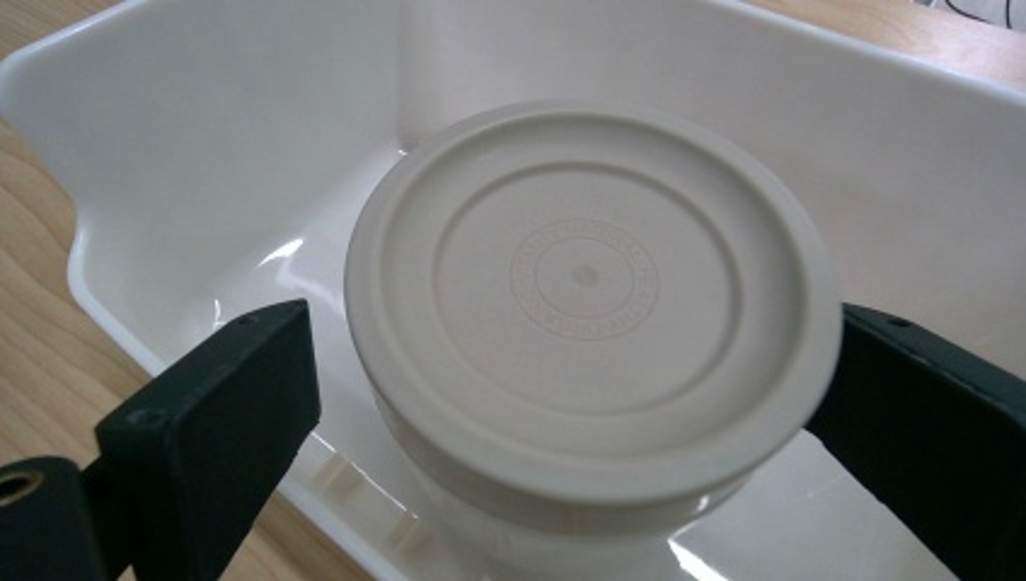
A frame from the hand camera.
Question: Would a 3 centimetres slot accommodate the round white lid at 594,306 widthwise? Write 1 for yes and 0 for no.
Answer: 0

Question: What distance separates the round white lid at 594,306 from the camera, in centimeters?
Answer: 8.6 centimetres.

